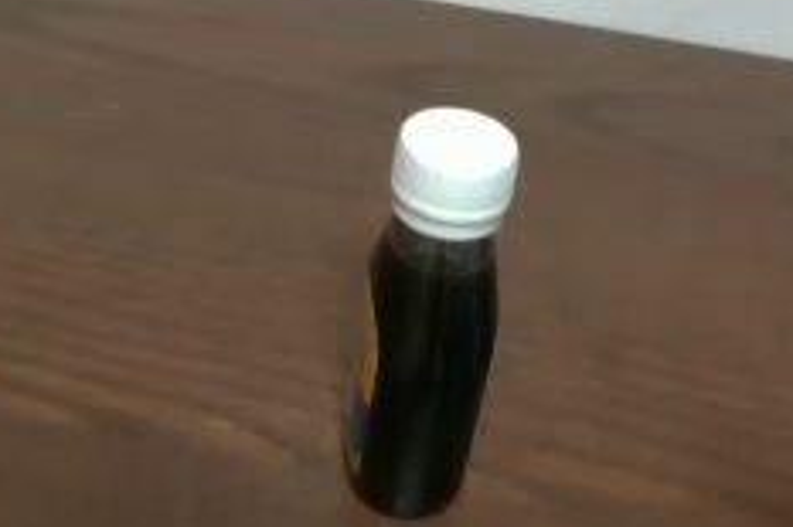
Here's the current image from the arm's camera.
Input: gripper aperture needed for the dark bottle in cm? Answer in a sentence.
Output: The dark bottle is approximately 3.2 cm in width.
